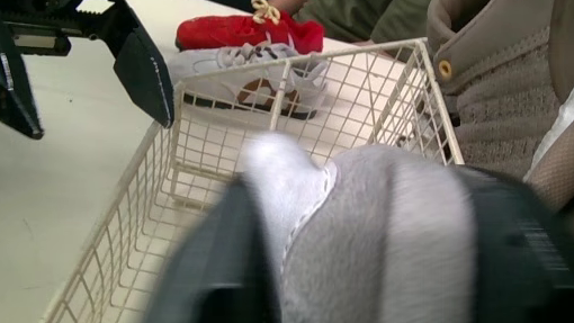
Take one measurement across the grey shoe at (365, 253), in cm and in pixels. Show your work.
Real span ≈ 2.9 cm
Endpoints: (270, 251), (474, 257)
Apparent span = √((474 − 270)² + (257 − 251)²) = 204 px
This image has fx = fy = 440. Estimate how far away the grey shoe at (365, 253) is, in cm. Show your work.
Distance from the camera = focal length × real span ÷ apparent span = 440 × 2.9 ÷ 204 = 6.3 cm
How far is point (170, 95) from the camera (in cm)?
20.0
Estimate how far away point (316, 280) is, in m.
0.060
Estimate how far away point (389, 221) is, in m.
0.064
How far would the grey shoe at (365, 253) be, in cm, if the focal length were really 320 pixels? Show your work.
Distance from the camera = focal length × real span ÷ apparent span = 320 × 2.9 ÷ 204 = 4.5 cm
